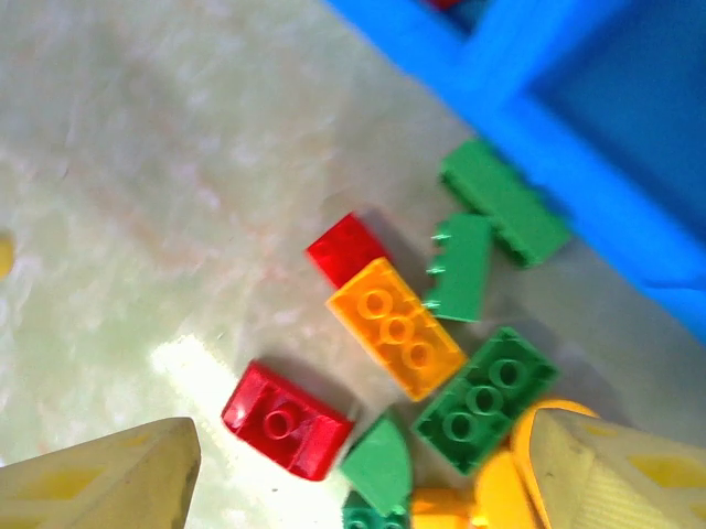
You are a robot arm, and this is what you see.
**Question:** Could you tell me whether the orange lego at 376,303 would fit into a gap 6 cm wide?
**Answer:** yep

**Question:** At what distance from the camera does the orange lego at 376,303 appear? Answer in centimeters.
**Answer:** I'd estimate 20.0 cm.

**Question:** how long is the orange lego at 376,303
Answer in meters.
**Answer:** That's around 0.064 m.

